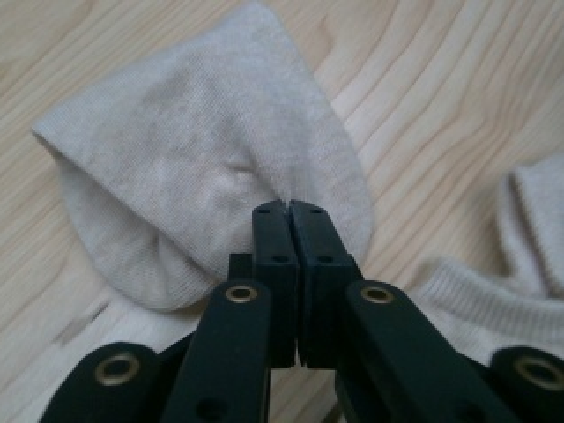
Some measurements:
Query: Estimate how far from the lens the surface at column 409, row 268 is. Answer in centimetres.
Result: I'd estimate 11.6 cm.
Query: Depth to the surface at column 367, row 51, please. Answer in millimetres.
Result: Its depth is about 151 mm.
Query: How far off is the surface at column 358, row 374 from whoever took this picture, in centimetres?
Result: About 6.9 cm from the camera.
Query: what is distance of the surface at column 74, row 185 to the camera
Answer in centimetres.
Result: Roughly 10.9 cm from the viewpoint.
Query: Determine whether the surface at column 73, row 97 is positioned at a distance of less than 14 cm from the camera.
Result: yes
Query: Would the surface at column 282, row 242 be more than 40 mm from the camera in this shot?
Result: yes
